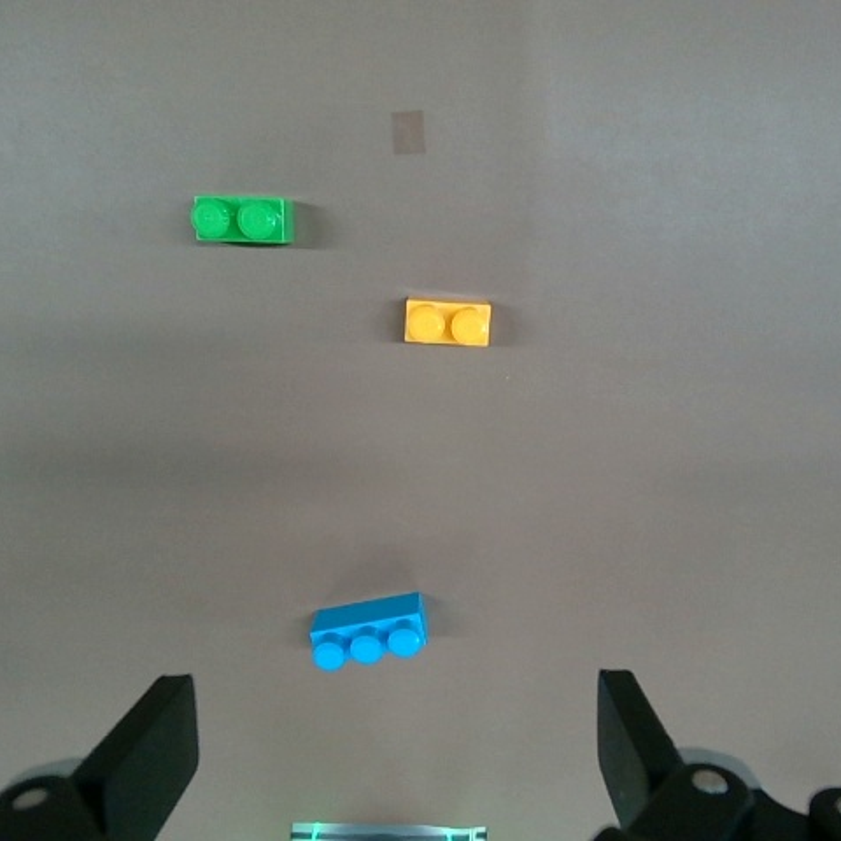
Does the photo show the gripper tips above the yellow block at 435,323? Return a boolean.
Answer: false
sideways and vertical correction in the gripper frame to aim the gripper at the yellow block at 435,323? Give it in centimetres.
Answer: right by 0.4 centimetres; up by 10.9 centimetres
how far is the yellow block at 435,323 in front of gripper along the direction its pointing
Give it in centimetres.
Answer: 34.9 centimetres
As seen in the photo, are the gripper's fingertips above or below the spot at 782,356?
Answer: below
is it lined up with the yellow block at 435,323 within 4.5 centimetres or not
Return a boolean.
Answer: false
